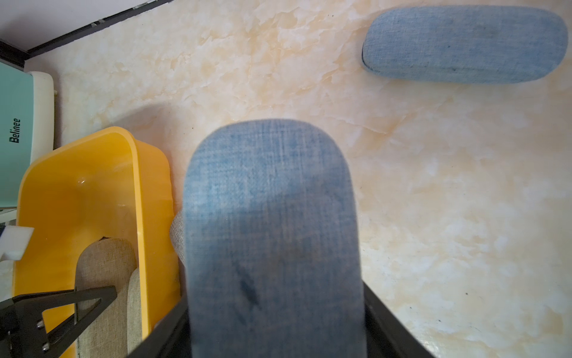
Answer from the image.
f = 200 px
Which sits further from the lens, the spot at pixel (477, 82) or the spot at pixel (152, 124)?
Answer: the spot at pixel (152, 124)
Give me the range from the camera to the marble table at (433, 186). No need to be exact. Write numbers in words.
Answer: two hundred fourteen millimetres
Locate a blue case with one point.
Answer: (269, 201)
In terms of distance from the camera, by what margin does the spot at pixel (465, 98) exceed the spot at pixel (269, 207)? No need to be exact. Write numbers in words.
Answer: one hundred forty-eight millimetres
